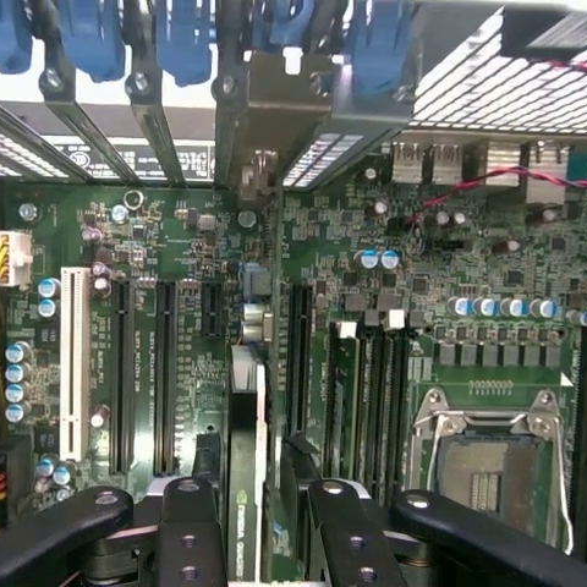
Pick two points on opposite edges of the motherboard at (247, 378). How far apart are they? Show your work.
Real size ≈ 27.1 cm
Edges: (9, 383), (577, 372)
Apparent size = √((577 - 9)² + (383 - 372)²) = 568 px
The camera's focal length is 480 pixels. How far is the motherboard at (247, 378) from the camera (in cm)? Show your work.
Distance = focal length · real size / apparent size = 480 · 27.1 / 568 = 22.9 cm
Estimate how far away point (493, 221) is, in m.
0.227
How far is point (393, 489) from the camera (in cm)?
23.1
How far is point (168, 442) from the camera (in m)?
0.226
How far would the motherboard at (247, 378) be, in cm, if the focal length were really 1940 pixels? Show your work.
Distance = focal length · real size / apparent size = 1940 · 27.1 / 568 = 92.6 cm
